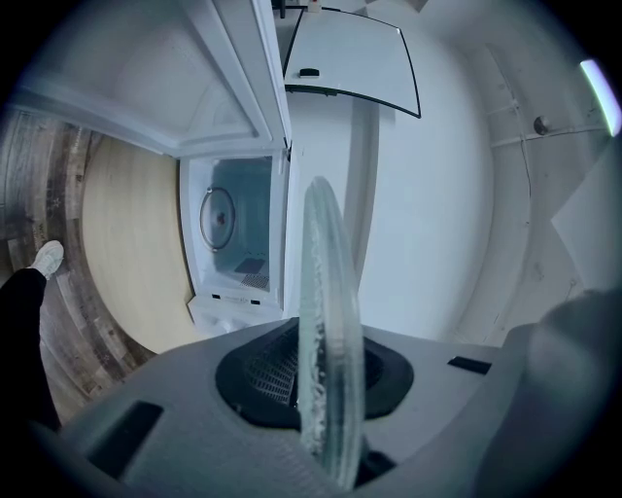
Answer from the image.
How much distance separates the camera from pixel (417, 153)?

32.4 inches.

Work out how far the open microwave seen at (237, 243) is from the camera's viewpoint.

19.5 inches.

